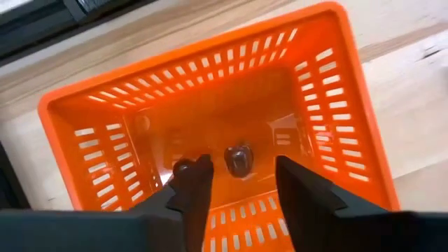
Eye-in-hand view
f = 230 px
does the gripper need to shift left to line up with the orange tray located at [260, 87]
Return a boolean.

False

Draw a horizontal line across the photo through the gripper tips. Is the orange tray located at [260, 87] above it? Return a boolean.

True.

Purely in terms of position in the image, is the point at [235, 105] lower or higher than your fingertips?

Higher.

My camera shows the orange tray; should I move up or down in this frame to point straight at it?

Up.

